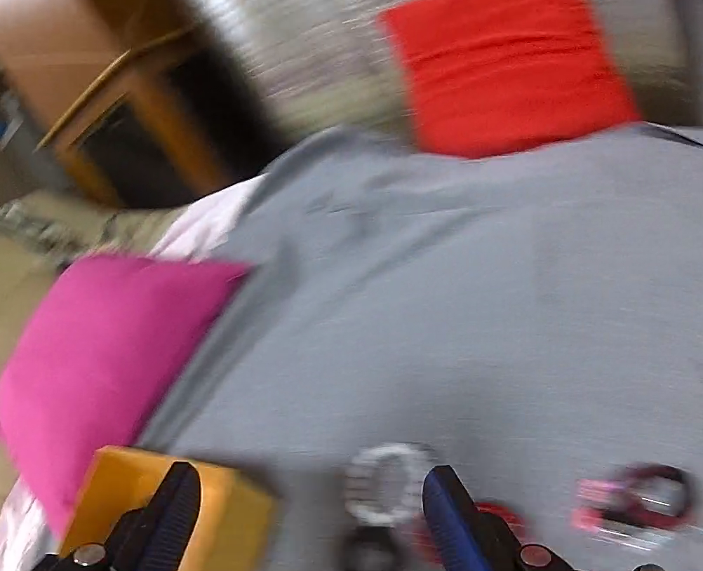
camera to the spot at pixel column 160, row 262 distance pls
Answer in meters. approximately 0.533 m
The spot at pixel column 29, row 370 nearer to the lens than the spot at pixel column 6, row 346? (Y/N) Y
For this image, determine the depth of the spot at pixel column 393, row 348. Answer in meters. approximately 0.389 m
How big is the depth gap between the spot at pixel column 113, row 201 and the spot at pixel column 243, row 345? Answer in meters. approximately 0.537 m
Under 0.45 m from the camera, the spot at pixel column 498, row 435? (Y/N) Y
